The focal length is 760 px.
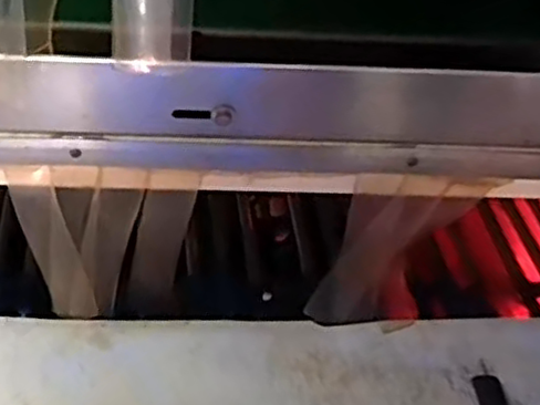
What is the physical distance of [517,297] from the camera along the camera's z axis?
104.0cm

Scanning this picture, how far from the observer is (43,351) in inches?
30.79

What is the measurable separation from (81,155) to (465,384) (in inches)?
18.49

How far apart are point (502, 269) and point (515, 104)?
375 mm

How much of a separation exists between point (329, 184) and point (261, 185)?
6.4 cm

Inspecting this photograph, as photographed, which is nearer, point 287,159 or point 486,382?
point 287,159

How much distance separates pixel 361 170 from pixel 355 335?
0.21 meters

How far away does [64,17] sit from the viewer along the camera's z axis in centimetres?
62.1

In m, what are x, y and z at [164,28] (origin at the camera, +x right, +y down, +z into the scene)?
(-0.084, -0.136, 0.593)

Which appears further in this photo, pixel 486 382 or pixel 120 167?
pixel 486 382

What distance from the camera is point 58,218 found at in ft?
2.33

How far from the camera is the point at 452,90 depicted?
2.482ft

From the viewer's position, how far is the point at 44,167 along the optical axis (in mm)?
681

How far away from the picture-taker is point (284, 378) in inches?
31.70

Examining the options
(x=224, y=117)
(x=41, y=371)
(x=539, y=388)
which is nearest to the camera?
(x=224, y=117)

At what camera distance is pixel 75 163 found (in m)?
0.67

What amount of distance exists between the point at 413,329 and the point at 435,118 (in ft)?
0.80

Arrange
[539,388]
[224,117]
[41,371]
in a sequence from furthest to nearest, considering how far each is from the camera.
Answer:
[539,388]
[41,371]
[224,117]

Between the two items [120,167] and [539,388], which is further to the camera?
[539,388]

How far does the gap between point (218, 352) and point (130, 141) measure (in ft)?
0.87

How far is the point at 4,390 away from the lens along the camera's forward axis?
0.74 meters

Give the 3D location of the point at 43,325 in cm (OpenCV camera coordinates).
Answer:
(-24.6, 13.4, 80.3)

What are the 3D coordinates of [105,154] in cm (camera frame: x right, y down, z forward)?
(-14.9, -4.4, 67.6)
